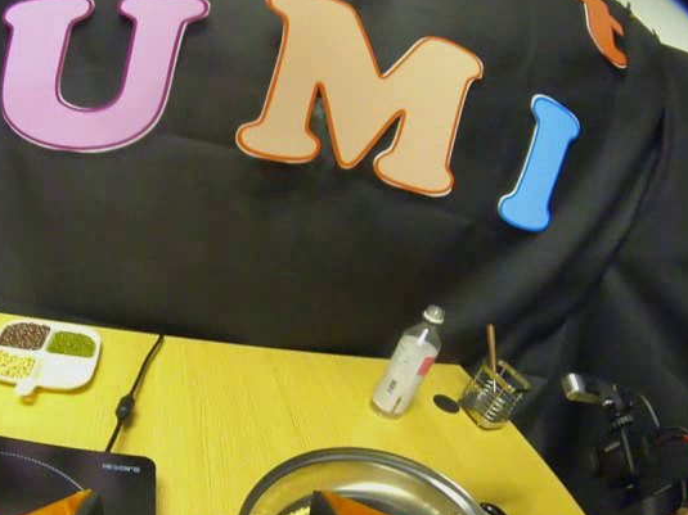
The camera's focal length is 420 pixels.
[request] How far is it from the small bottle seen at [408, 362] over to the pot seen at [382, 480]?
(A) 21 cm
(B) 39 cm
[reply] (A)
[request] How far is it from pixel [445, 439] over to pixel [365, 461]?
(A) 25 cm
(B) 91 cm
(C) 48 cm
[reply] (A)
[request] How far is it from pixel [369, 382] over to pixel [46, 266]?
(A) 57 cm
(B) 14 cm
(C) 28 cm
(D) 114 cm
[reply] (A)
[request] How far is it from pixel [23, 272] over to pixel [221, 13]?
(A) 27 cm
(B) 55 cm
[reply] (B)
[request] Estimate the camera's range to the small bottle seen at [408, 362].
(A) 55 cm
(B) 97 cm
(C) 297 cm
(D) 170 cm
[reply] (A)
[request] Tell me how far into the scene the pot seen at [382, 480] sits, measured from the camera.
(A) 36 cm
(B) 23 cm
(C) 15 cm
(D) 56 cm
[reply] (A)
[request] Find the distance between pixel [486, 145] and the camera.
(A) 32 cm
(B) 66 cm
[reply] (B)
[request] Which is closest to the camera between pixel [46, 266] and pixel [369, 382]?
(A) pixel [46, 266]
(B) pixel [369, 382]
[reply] (A)
